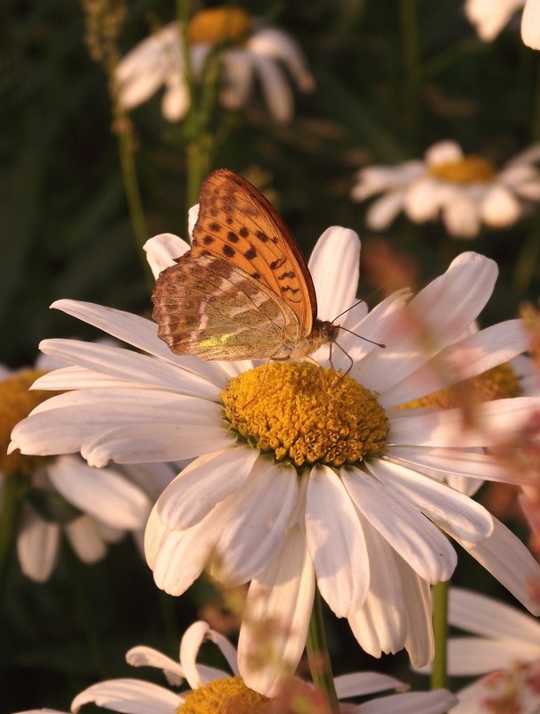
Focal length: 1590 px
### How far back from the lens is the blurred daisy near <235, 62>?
64.6cm

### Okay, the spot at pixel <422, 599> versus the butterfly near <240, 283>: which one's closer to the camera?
The spot at pixel <422, 599>

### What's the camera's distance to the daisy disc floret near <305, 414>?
28.2cm

